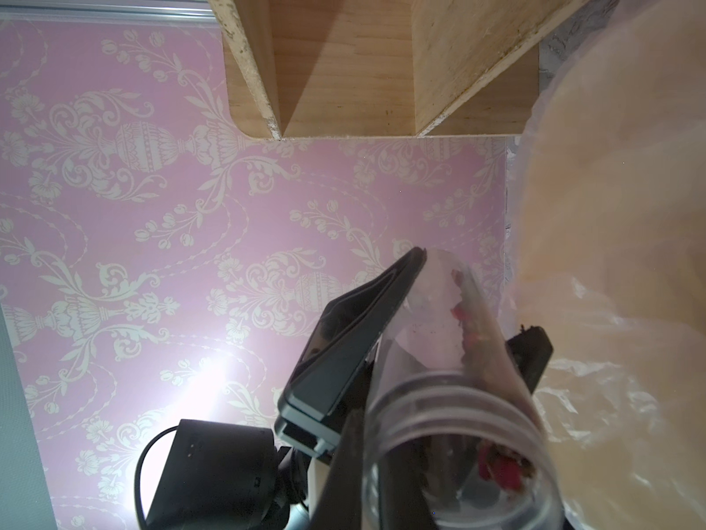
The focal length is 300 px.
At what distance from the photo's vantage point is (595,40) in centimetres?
11.1

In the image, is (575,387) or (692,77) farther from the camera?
(575,387)

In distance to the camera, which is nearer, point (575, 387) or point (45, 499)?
point (575, 387)

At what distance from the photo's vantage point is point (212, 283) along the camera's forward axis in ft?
1.961

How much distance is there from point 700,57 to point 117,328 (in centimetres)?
77.6

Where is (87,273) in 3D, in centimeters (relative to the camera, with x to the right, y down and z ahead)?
(-48.2, 1.4, 56.6)

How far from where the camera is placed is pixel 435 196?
62.5 cm

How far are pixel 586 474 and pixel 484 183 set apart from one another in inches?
22.99

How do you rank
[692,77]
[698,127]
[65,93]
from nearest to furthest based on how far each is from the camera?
[692,77] < [698,127] < [65,93]

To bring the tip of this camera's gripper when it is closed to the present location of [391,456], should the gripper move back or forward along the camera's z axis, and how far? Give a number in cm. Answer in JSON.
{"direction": "back", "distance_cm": 2.4}

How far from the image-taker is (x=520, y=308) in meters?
0.169

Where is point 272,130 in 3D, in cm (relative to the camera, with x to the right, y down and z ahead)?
(-10.2, -16.2, 38.6)

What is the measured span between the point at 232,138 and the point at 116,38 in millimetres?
222

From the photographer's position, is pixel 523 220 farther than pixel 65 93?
No

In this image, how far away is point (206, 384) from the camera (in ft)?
2.072

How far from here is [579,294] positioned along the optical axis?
153 mm

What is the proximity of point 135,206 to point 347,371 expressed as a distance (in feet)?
1.950

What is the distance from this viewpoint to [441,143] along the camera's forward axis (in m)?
0.609

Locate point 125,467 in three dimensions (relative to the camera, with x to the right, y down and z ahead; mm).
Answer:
(-466, 386, 639)

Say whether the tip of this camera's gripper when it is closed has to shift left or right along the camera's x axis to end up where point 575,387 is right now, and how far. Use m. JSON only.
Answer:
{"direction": "right", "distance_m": 0.116}

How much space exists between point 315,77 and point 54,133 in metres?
0.460

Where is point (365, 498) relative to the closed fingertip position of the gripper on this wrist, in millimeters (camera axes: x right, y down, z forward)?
(-2, 1, -26)

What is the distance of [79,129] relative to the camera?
0.524 meters

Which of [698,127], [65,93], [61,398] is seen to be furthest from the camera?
[61,398]

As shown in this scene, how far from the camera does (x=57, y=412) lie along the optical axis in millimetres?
602

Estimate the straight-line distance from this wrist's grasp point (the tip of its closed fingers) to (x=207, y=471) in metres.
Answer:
0.132

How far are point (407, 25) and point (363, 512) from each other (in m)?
0.529
